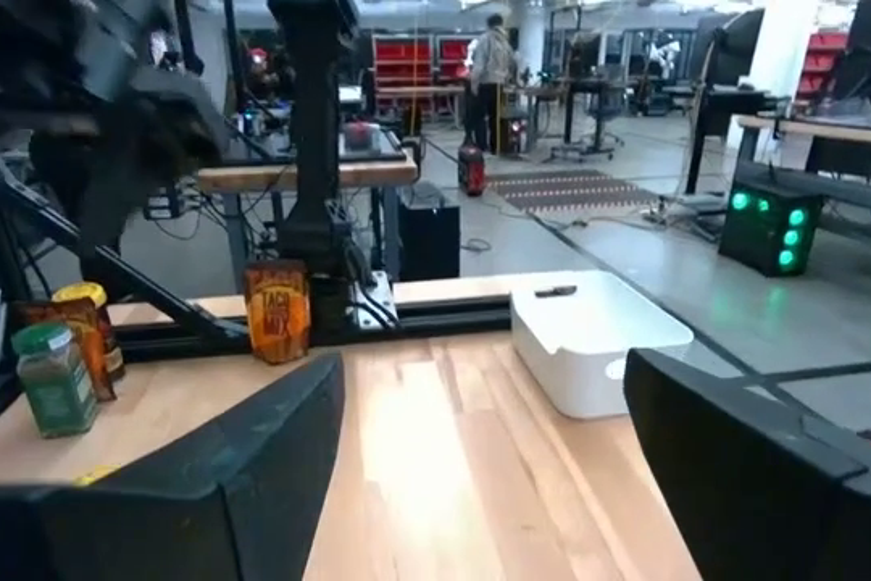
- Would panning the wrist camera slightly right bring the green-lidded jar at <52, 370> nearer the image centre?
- No.
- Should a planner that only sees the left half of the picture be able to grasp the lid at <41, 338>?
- Yes.
